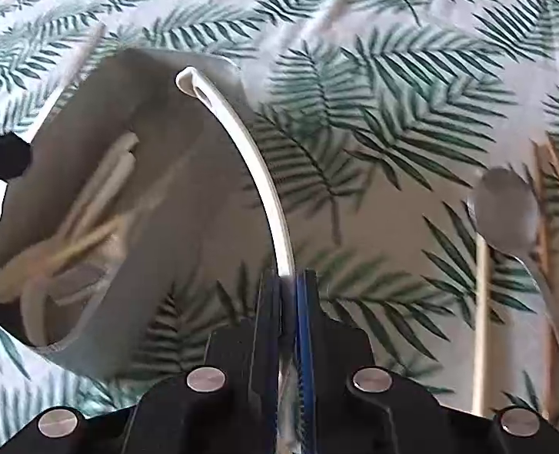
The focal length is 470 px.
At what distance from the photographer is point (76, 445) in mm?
66

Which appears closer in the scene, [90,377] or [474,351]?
[474,351]

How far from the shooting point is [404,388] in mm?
80

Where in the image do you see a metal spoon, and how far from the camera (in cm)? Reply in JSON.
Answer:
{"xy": [509, 220], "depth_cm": 24.6}

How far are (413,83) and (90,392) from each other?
291 mm

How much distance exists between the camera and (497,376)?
0.685ft

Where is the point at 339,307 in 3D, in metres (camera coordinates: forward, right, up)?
(0.246, 0.031, -0.043)

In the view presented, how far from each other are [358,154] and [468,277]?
106mm

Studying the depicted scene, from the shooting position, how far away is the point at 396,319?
23.6cm

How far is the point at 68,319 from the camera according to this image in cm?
26.8

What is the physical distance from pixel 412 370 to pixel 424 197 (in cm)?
10.3

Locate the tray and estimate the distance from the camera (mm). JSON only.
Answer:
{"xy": [112, 329], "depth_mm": 227}

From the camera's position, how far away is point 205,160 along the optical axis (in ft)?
0.861

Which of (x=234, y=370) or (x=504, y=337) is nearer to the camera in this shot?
(x=234, y=370)

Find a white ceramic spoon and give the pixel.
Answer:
(247, 151)

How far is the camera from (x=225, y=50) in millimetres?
377

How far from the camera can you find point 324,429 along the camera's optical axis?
75 millimetres

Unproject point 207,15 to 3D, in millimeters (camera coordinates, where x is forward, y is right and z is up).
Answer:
(415, -70, 199)

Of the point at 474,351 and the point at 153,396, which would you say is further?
the point at 474,351

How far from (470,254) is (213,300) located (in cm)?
14.4
